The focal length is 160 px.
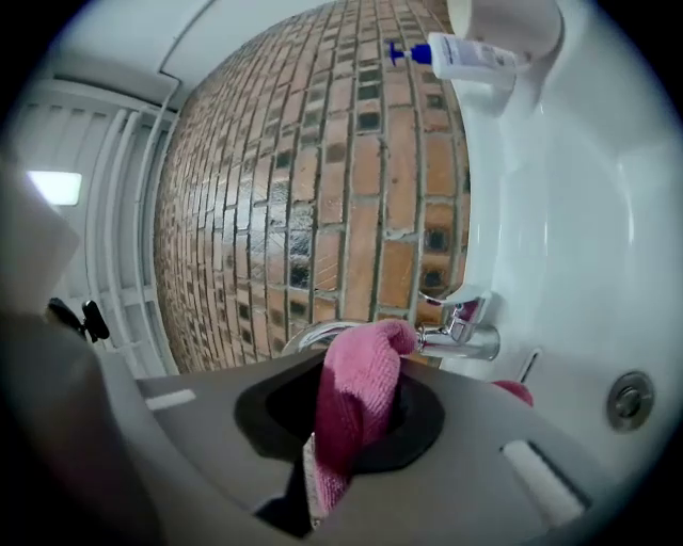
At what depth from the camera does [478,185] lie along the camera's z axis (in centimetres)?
18.0

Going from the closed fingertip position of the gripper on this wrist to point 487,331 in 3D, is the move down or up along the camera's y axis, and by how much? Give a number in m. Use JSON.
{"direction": "down", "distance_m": 0.025}

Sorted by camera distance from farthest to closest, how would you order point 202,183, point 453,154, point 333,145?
point 202,183
point 333,145
point 453,154

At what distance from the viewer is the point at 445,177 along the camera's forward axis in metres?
0.209

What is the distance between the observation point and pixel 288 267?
1.066ft

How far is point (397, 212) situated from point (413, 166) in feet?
0.270

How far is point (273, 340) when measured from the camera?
1.209 feet

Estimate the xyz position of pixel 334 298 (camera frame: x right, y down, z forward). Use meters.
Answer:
(-0.016, 0.051, 0.298)

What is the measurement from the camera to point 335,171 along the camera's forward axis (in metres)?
0.268

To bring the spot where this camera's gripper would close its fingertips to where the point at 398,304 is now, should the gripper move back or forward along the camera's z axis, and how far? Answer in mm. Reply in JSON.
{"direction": "forward", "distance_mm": 154}

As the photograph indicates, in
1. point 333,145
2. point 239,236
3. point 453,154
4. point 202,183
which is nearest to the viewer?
point 453,154

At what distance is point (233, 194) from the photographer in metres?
0.366

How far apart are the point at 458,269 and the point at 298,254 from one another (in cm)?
28.6

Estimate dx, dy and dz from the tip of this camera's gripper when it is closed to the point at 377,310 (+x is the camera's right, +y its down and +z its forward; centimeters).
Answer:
(6.7, 1.7, 16.7)

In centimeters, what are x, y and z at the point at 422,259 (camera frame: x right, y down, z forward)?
(12.5, -1.7, 24.0)

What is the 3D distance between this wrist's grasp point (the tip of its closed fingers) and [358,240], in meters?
0.197

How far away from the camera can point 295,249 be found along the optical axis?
315mm

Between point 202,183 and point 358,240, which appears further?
point 202,183

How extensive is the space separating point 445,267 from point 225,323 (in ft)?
1.976

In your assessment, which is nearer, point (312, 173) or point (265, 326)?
point (312, 173)

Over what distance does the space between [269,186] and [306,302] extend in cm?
27.0

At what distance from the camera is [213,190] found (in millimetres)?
399

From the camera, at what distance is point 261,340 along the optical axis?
0.384 m

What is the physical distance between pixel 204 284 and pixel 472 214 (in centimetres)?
73.9

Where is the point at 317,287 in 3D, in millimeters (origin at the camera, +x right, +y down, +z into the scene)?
(-49, 32, 308)

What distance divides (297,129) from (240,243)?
0.995ft
